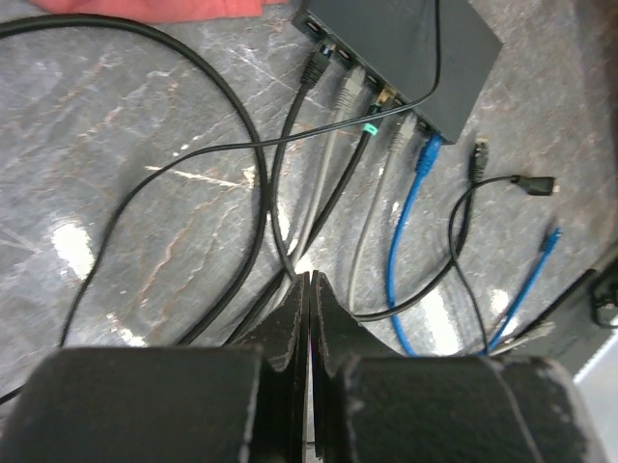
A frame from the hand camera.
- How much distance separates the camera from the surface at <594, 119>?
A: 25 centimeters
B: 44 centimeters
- B
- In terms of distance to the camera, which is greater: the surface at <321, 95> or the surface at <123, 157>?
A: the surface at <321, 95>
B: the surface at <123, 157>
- A
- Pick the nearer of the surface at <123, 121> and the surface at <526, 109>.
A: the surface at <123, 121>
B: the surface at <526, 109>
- A
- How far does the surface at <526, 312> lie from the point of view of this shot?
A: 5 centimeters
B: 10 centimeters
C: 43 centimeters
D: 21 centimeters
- C
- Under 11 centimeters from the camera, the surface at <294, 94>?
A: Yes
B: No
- B
